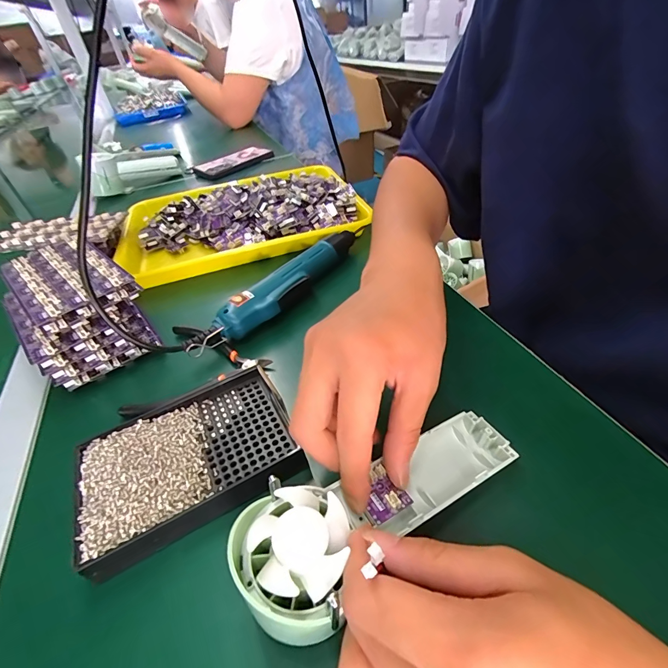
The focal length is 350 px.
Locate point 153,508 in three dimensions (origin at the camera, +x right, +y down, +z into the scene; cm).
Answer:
(-10.7, 10.4, 21.2)

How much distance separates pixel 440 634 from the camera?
0.115m

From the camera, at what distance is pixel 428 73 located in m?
1.396

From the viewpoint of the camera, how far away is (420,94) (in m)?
2.370

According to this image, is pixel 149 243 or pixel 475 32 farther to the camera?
pixel 149 243

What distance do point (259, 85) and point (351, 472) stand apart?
3.458 feet

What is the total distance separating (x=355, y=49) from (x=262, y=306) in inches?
84.22

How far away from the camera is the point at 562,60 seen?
0.218m

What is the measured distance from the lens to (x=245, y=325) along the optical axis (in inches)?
13.02

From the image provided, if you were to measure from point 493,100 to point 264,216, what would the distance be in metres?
0.299

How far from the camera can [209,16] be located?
1648 mm

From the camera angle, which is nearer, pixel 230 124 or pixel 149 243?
pixel 149 243

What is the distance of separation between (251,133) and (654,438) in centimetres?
109.9

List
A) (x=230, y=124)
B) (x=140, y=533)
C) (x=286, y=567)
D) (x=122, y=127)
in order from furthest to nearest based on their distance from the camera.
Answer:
(x=122, y=127) → (x=230, y=124) → (x=140, y=533) → (x=286, y=567)

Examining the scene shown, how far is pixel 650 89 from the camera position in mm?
190

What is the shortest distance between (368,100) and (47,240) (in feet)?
4.882

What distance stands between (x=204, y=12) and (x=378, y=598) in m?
2.161

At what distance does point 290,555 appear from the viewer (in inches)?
6.39

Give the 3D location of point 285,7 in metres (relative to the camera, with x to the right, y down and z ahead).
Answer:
(-0.119, -0.795, 0.864)

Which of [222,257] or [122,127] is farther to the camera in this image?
[122,127]

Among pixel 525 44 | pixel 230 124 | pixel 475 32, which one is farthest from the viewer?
pixel 230 124

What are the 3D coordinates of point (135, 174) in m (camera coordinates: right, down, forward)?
(-0.380, -0.305, 0.678)

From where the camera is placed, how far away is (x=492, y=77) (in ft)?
0.835
